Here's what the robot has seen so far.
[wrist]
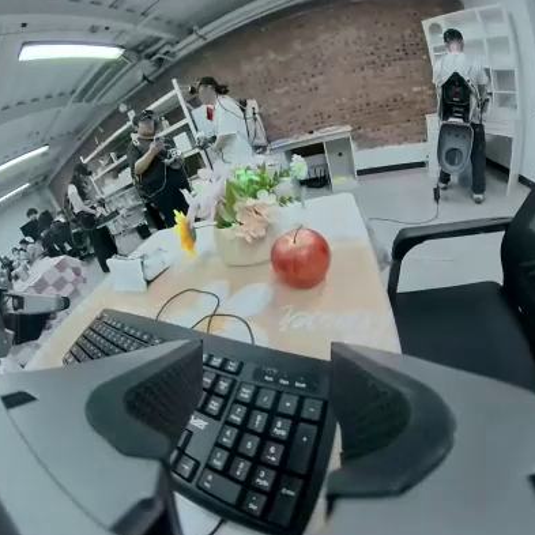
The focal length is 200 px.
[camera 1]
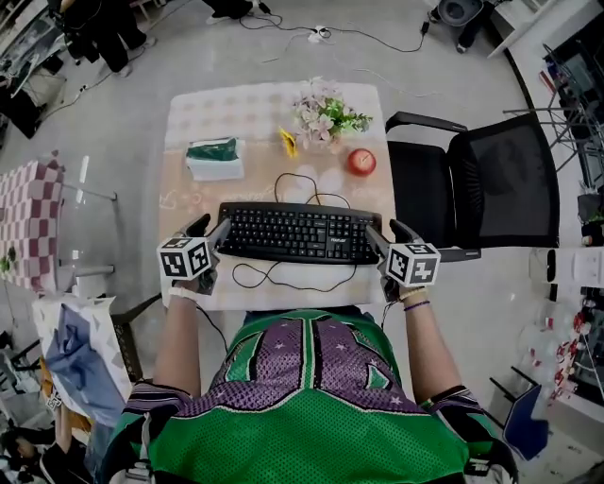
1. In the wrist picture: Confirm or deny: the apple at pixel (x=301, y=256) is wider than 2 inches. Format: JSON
{"answer": true}
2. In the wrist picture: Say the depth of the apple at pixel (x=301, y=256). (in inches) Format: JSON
{"answer_in": 9.7}
